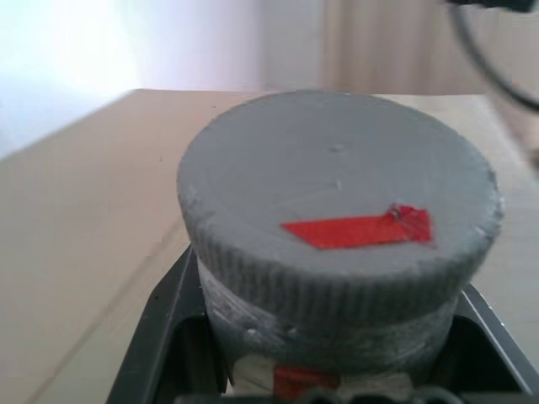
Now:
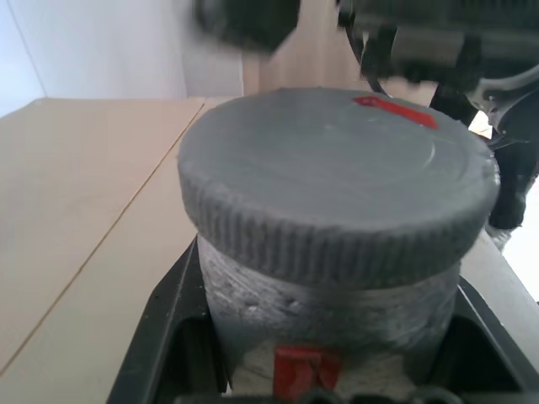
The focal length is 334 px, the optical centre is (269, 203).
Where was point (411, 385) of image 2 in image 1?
on the gripper
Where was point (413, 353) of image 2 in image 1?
on the gripper
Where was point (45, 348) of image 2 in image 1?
hidden
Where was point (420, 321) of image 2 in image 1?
on the gripper
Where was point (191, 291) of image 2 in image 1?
on the gripper
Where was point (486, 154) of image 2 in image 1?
moved
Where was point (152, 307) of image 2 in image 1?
on the gripper
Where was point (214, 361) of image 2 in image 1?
on the gripper
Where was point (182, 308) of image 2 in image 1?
on the gripper
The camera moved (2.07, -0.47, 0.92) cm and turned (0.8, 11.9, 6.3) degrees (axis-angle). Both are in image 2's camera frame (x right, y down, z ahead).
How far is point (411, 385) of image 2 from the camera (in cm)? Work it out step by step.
In image 1: it moves with the camera, so can't triangulate
Depth ≈ 6.3 cm
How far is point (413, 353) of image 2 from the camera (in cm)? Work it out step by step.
In image 1: it moves with the camera, so can't triangulate
Depth ≈ 5.9 cm
